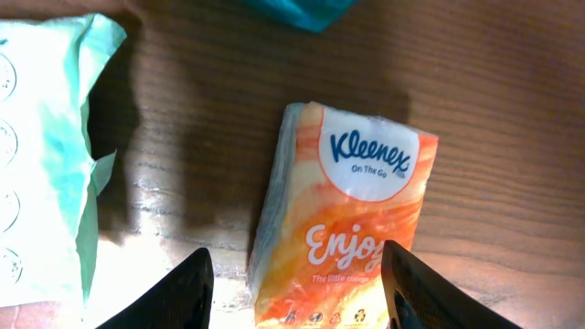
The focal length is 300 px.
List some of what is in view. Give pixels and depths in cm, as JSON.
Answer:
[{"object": "tissues", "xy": [352, 228], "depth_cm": 9.1}, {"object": "pale green packet", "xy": [46, 156], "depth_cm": 7.4}]

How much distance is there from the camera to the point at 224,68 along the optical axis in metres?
0.107

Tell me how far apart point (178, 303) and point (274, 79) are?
8.0cm

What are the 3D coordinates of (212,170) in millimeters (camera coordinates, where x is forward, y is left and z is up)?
(111, 29, -3)

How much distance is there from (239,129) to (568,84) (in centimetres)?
16.0

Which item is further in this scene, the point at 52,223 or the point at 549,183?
the point at 549,183

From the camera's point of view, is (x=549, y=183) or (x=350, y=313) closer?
(x=350, y=313)

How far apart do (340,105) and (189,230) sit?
7.6 centimetres

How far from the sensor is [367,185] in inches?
3.55

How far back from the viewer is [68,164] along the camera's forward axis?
0.077 metres

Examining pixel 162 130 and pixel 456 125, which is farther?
pixel 456 125

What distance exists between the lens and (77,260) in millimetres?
81

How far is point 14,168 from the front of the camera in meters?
0.070

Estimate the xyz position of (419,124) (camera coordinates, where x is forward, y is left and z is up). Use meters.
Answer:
(0.128, -0.056, 0.017)

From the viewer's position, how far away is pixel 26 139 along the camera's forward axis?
2.82 inches

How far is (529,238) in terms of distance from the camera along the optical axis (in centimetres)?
15.2

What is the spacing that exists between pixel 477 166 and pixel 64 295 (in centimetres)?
16.5

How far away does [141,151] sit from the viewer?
4.10 inches
